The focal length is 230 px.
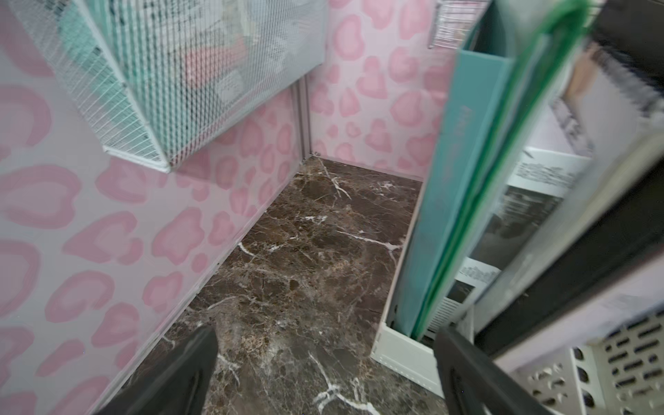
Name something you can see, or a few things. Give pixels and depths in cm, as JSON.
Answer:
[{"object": "dark marble desk", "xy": [305, 251], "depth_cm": 41.2}]

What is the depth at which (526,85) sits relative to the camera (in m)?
0.079

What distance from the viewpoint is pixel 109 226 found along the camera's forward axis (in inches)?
10.89

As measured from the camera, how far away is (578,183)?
134mm

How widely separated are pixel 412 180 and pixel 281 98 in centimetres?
34.0

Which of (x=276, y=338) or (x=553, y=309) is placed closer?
(x=553, y=309)

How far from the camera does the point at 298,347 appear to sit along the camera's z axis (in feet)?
0.998

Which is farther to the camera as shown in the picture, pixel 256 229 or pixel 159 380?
pixel 256 229

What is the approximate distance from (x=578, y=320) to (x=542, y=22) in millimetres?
152

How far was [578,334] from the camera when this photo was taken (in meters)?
0.135

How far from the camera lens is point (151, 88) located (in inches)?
6.68

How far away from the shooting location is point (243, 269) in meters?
0.394

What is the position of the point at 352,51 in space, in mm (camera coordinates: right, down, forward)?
(54, -292, 467)

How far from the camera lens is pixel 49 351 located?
252mm

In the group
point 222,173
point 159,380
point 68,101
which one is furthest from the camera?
point 222,173

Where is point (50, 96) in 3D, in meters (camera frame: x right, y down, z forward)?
(-0.245, -0.092, 0.206)

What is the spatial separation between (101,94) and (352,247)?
35.2 centimetres

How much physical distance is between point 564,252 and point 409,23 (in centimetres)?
41.7
